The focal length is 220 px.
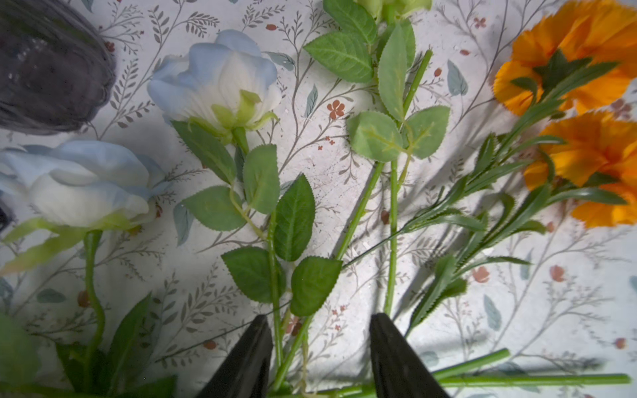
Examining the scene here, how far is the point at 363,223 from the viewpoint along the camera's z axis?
6.89 inches

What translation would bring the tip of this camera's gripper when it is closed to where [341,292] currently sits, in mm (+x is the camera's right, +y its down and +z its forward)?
(17, 16, 72)

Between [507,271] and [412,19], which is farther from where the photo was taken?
[412,19]

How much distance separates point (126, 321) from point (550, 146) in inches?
12.82

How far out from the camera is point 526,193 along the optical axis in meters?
0.18

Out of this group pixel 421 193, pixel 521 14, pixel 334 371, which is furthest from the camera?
pixel 521 14

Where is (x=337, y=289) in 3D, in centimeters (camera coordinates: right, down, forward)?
(1.5, 6.4, 16.8)

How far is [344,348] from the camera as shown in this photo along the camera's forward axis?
16.1cm

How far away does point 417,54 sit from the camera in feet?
0.64

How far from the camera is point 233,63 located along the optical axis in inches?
5.24

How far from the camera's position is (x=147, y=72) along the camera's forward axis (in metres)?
0.20

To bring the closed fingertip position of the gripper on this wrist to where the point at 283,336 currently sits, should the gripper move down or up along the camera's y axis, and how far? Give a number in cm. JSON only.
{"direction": "down", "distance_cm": 4.2}

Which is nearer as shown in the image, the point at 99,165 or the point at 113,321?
the point at 99,165

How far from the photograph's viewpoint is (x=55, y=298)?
0.17 meters

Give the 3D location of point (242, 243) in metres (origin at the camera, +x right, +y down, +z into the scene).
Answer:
(-0.059, 0.033, 0.173)

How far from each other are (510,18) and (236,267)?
313mm

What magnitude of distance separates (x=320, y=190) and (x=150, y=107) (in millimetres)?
163

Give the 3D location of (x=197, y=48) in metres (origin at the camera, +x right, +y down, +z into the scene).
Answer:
(-0.073, -0.085, 0.135)

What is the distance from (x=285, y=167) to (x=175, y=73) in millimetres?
90

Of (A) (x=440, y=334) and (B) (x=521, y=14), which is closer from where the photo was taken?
(A) (x=440, y=334)

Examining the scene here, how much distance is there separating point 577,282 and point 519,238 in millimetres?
48

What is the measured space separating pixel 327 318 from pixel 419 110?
0.564 feet

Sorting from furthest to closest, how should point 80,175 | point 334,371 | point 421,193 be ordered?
point 421,193 > point 334,371 > point 80,175

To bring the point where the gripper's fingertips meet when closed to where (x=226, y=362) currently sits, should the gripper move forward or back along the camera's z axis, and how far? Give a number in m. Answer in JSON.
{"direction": "back", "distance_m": 0.027}

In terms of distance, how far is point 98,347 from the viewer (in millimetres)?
156

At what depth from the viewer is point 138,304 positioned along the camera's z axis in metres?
0.17

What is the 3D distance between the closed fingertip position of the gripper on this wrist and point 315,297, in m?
0.04
